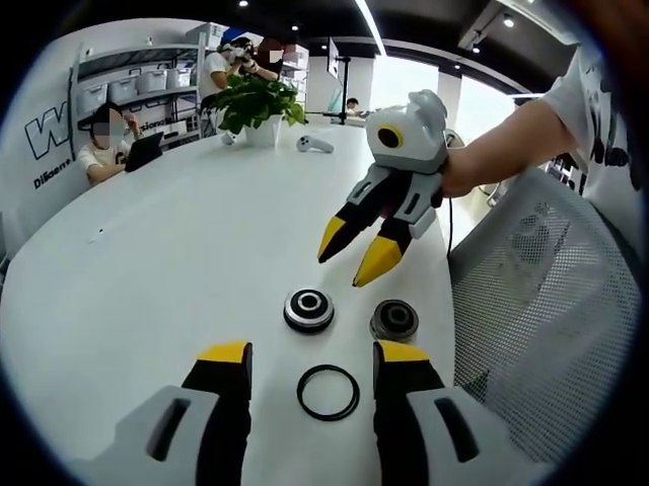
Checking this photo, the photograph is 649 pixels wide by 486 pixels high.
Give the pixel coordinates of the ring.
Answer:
[328,392]

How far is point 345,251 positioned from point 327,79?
5340 millimetres

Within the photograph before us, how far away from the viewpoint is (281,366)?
0.15 meters

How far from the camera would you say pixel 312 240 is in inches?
11.07

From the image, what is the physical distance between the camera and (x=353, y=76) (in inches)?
154.51

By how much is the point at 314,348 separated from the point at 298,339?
0.02 meters

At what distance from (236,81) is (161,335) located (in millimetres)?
854

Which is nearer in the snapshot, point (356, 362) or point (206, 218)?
point (356, 362)

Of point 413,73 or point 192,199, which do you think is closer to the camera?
point 192,199

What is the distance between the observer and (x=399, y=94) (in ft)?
12.60

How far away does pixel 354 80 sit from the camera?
3.98m

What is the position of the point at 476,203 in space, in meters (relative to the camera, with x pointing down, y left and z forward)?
(-0.655, -2.229, 2.495)

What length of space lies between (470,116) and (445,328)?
18.417ft

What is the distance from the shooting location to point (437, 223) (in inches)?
13.91

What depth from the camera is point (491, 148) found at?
19.0cm

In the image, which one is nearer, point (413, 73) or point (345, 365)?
point (345, 365)

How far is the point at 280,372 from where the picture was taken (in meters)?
0.14

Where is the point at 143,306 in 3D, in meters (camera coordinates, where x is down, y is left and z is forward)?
(0.064, 0.195, 0.167)
